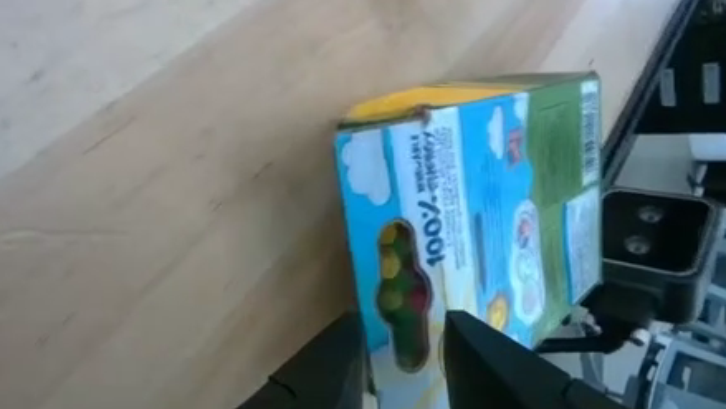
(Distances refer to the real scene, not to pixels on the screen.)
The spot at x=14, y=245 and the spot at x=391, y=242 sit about three inches from each other.
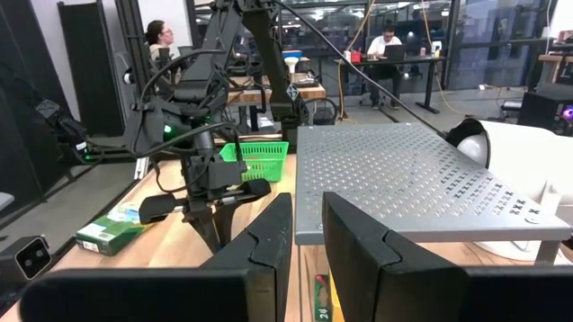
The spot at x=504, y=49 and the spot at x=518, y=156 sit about one hundred seventy-six inches from each other.
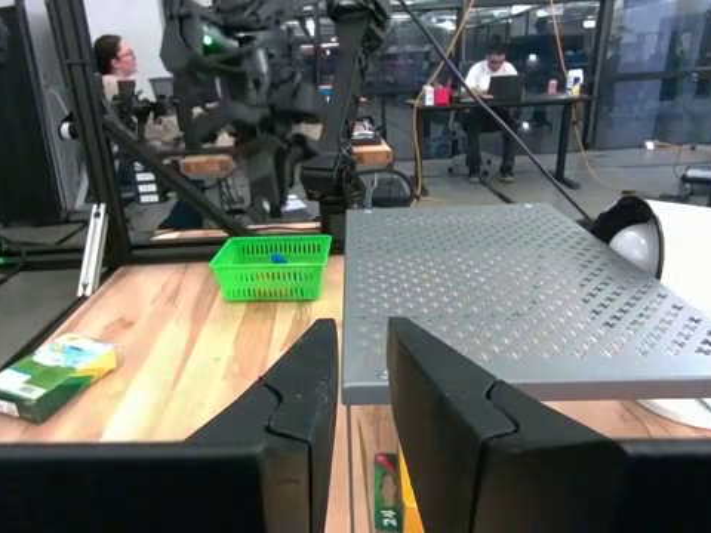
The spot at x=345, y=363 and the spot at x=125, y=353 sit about fourteen inches from each other.
